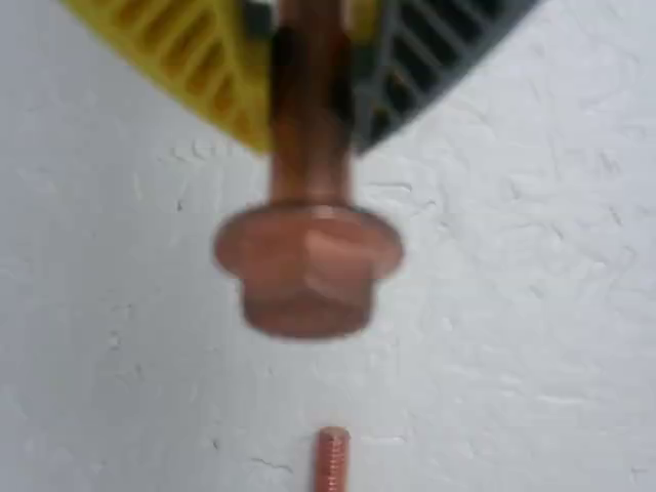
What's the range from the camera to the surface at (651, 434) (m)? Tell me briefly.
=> 0.23 metres from the camera.
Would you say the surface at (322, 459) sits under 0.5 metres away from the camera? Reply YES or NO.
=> YES.
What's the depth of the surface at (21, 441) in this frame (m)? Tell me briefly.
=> 0.25 metres or so.
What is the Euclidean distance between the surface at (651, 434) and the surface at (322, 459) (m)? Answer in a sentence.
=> The distance is about 0.17 metres.
